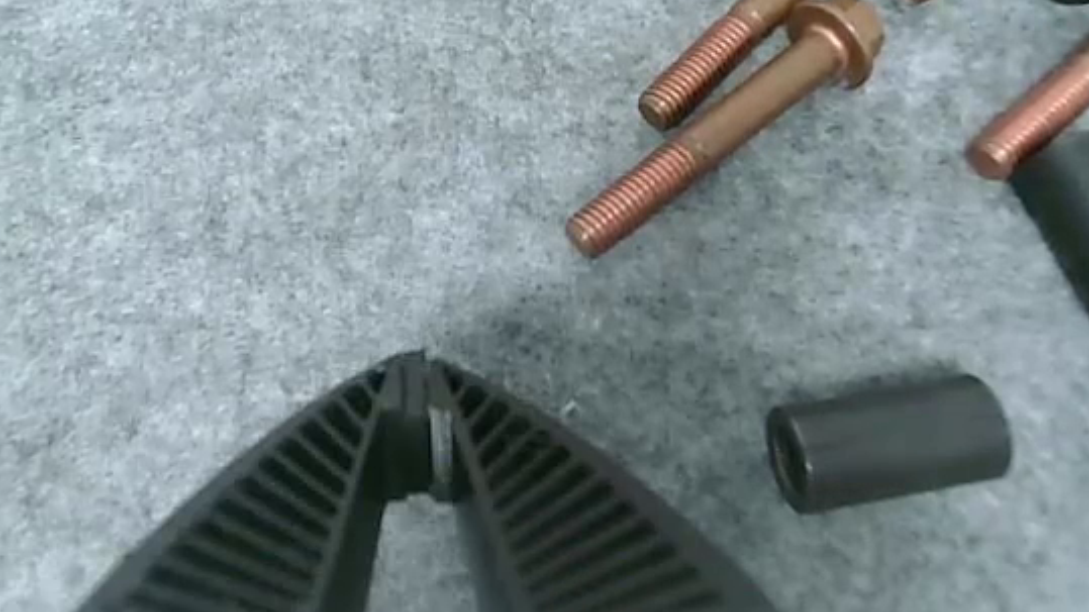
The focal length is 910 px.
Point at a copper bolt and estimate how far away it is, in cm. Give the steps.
Position in the image: (837, 33)
Endpoints: (611, 248), (872, 6)
Size in the image = √((872 − 611)² + (248 − 6)²) = 356 px
Real size ≈ 7.1 cm
Distance from the camera = focal length × real size / size in the image = 910 × 7.1 / 356 = 18.1 cm
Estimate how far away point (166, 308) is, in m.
0.18
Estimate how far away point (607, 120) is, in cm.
19.1
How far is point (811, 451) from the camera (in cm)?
14.6
